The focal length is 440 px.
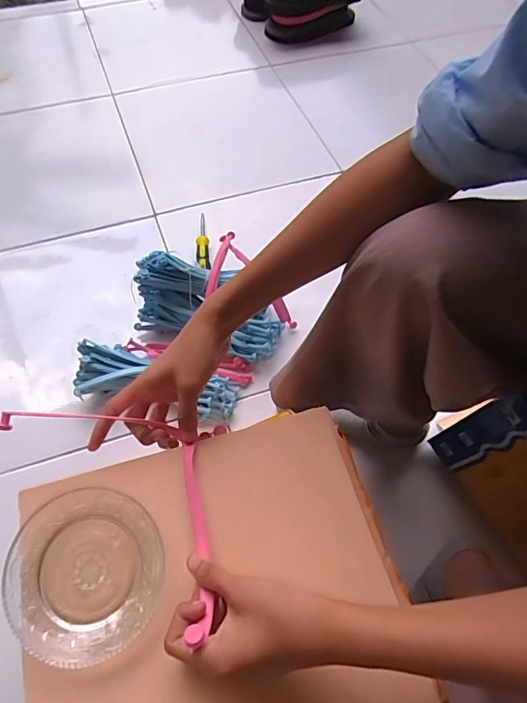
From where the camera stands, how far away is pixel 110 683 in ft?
1.014

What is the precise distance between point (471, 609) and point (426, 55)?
132.3 centimetres

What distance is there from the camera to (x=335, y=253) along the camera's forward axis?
372 mm

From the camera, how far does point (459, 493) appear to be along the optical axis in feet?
2.099

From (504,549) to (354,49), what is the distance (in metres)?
1.129

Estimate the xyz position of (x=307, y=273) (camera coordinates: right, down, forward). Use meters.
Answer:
(0.036, -0.067, 0.379)

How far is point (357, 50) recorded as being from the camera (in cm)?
110.8

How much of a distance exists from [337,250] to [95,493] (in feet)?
0.917

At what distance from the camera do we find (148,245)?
773 millimetres

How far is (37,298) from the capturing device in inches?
26.99

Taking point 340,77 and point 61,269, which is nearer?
point 61,269

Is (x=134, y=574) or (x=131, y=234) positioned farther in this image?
(x=131, y=234)

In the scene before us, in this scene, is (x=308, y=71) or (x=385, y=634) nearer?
(x=385, y=634)

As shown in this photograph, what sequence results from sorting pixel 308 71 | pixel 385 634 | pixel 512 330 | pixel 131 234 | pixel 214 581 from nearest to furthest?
pixel 385 634 → pixel 214 581 → pixel 512 330 → pixel 131 234 → pixel 308 71

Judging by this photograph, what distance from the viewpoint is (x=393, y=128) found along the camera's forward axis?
123.6cm

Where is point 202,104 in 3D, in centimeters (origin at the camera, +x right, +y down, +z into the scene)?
(-15.4, -61.5, 106.6)

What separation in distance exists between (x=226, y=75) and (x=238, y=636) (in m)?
1.116

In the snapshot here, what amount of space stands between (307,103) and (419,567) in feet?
3.386

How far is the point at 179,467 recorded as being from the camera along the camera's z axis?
38.2cm

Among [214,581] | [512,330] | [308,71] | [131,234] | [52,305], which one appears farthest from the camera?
[308,71]

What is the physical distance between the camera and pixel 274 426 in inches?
16.05

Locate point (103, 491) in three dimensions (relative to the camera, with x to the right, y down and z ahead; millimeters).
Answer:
(-130, 112, 350)

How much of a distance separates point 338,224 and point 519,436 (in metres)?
0.308
